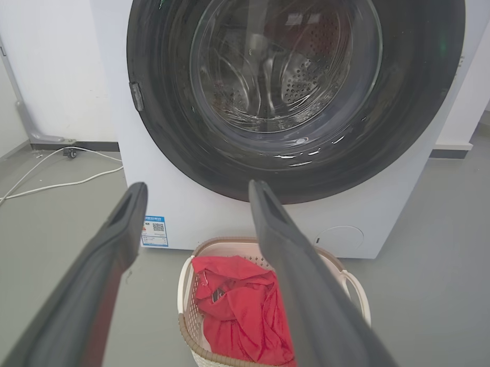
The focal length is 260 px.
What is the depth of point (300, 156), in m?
0.476
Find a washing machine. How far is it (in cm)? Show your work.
Position in the image: (285, 87)
Endpoints: (114, 123), (443, 123)
Size in pixels = 443 − 114 = 329 px
Real size ≈ 59.6 cm
Distance = focal length × real size ÷ size in pixels = 260 × 59.6 ÷ 329 = 47.1 cm
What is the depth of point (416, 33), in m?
0.345
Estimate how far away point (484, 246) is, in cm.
68.5
